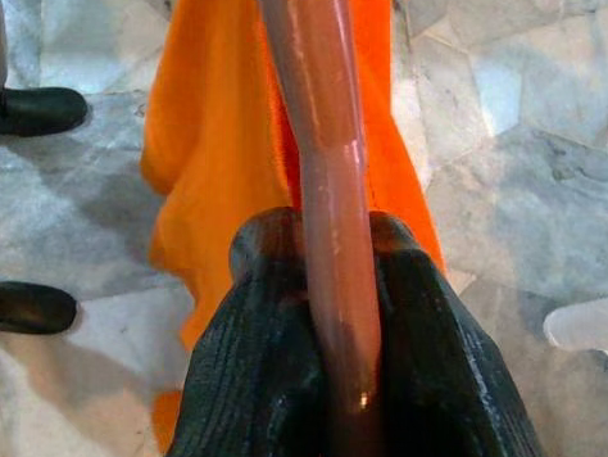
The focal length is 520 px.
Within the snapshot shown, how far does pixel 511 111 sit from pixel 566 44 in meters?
0.196

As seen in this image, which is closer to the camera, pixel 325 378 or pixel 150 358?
pixel 325 378

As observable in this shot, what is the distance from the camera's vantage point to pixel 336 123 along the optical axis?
65 millimetres

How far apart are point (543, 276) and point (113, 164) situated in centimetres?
72.4

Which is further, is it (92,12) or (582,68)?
(582,68)

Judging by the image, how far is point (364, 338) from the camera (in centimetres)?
6.3

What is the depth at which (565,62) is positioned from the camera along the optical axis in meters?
0.988

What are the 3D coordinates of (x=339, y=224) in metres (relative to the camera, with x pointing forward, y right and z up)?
(0.065, 0.004, 0.001)

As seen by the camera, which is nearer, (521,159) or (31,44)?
(31,44)

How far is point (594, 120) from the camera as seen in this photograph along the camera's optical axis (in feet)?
3.227

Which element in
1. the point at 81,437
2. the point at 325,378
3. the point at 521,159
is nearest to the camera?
the point at 325,378

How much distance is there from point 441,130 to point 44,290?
67.0cm

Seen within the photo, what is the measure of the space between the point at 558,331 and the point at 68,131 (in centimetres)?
79.0

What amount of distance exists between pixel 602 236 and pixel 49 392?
0.934 meters

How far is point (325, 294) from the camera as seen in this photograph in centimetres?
6.4

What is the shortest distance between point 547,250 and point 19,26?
36.05 inches

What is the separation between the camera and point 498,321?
2.843 ft

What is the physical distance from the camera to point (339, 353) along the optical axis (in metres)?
0.063

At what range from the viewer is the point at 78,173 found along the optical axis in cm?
71.8

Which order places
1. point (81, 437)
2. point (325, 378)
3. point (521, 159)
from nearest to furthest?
point (325, 378), point (81, 437), point (521, 159)

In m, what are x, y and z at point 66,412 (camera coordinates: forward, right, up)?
(0.675, -0.314, -0.243)

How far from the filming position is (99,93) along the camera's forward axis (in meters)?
0.744

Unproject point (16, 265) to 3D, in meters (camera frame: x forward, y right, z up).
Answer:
(0.680, -0.385, -0.049)
